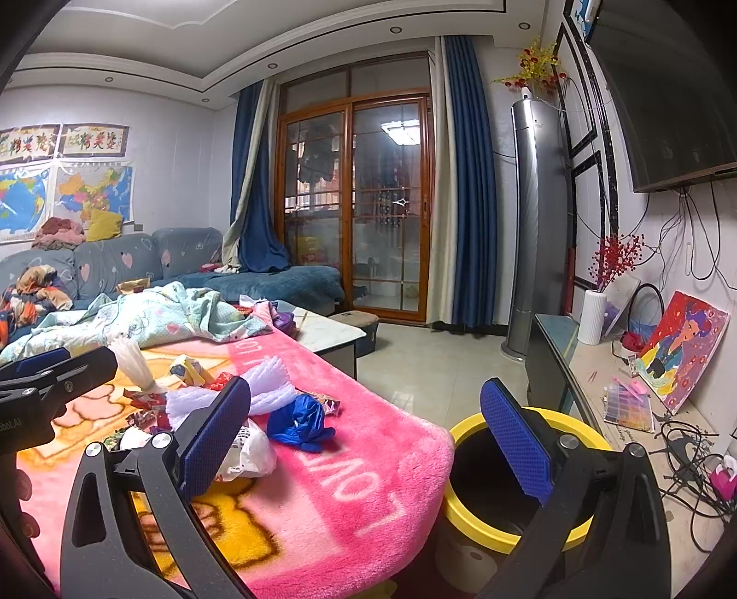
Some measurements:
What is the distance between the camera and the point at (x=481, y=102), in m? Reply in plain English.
Depth: 1.7 meters.

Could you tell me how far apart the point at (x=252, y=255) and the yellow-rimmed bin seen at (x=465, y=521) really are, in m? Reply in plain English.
I'd say 2.7 meters.

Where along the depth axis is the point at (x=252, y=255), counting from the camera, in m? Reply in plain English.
Close to 2.5 meters.

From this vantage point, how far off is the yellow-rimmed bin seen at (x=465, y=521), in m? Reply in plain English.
Close to 0.2 meters.

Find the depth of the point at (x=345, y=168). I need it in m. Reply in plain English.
About 2.5 meters.

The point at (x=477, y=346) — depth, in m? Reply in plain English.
It's 2.0 meters away.

